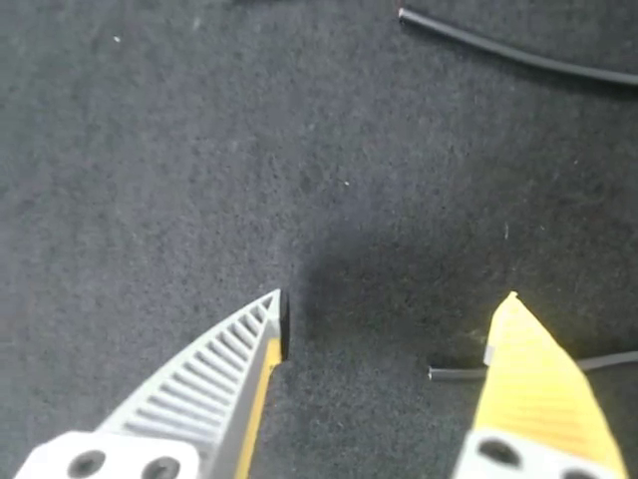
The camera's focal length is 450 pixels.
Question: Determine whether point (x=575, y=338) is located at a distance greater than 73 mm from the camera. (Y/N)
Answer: Y

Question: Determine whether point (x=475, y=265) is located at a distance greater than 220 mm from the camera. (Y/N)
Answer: N

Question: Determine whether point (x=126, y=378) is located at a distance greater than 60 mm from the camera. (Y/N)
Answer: Y

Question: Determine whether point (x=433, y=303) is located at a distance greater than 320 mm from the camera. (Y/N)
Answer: N

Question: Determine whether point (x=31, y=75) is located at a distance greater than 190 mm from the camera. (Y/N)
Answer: N

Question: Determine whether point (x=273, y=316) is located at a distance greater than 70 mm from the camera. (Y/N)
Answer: Y

